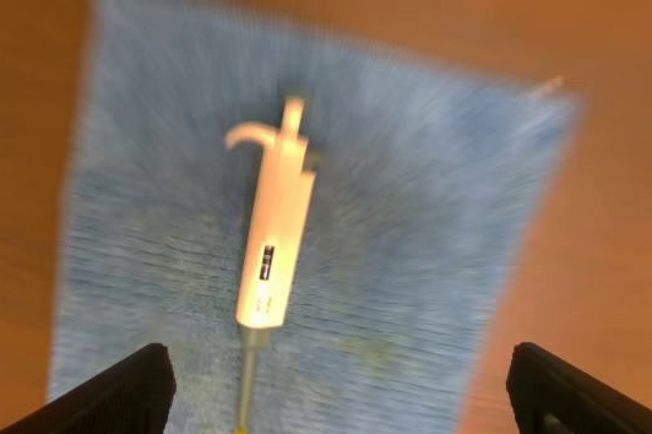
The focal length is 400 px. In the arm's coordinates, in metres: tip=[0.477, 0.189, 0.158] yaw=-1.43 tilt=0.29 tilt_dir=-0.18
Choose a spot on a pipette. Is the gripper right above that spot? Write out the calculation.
Pipette: pixel (275, 245)
Where the gripper would land: (324, 230)
Error right in the image ≈ -0.029 m
Error up in the image ≈ -0.004 m
Image right, in the arm's axes = (cos(yaw), sin(yaw)) = (cos(-1.43), sin(-1.43)) = (0.140, -0.990)
Image up, in the arm's axes = (-sin(yaw), cos(yaw)) = (0.990, 0.140)
Move = error right · image right + error up · image up = -0.029 · (0.140, -0.990) + (-0.004) · (0.990, 0.140) = (-0.008, 0.028) m
Goal = tip + move = (0.477, 0.189) + (-0.008, 0.028) = (0.469, 0.217) m
Distance to move = √((-0.008)² + 0.028²) = 0.029 m
Lined up (within 0.02 m)? 0.029 ≥ 0.02, so no
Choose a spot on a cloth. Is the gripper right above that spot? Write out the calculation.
Cloth: pixel (439, 245)
Where the gripper would land: (324, 230)
Error right in the image ≈ 0.075 m
Error up in the image ≈ -0.011 m
Image right, in the arm's axes = (cos(yaw), sin(yaw)) = (cos(-1.43), sin(-1.43)) = (0.140, -0.990)
Image up, in the arm's axes = (-sin(yaw), cos(yaw)) = (0.990, 0.140)
Move = error right · image right + error up · image up = 0.075 · (0.140, -0.990) + (-0.011) · (0.990, 0.140) = (0.000, -0.076) m
Goal = tip + move = (0.477, 0.189) + (0.000, -0.076) = (0.477, 0.113) m
Distance to move = √(0.000² + (-0.076)²) = 0.076 m
Lined up (within 0.02 m)? 0.076 ≥ 0.02, so no
